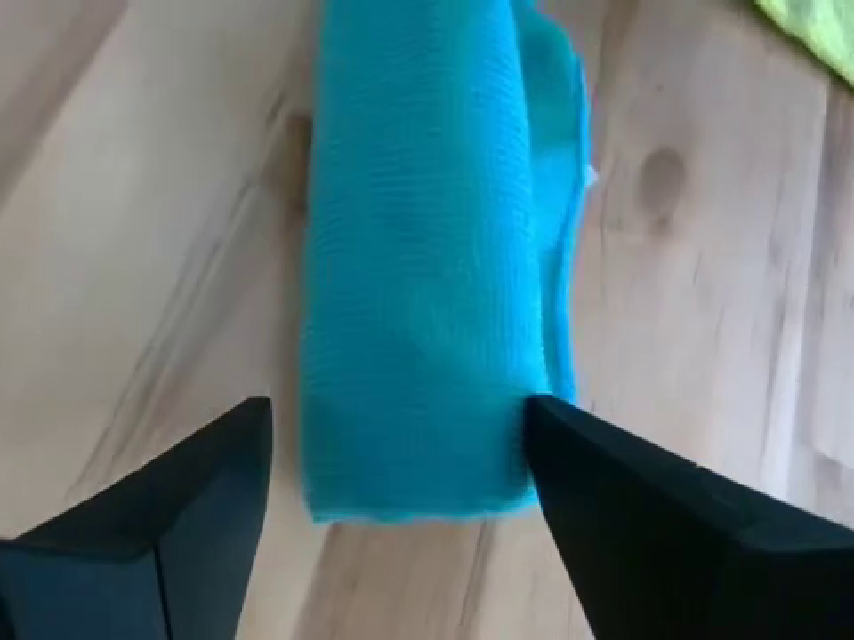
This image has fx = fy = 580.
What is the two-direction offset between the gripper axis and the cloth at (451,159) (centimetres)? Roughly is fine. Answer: Right 1 cm and up 5 cm.
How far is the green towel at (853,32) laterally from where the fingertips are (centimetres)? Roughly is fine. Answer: Right 18 cm.
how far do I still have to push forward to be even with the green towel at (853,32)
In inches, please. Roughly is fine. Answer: 6 in.
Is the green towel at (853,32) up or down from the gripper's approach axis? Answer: Up.
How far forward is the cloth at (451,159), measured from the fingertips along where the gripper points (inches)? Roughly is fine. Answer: 1 in.
